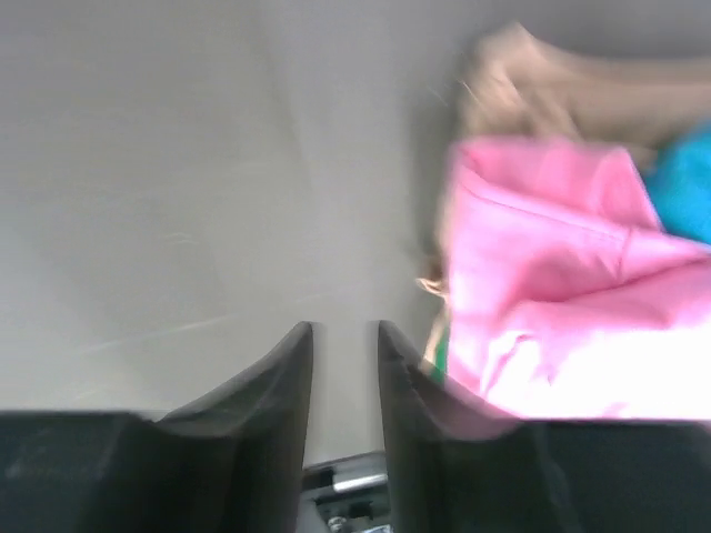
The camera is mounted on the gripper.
Input: fingertips to the folded bright pink t-shirt at x=556, y=267 under 4 cm?
[A] No
[B] Yes
Output: [A]
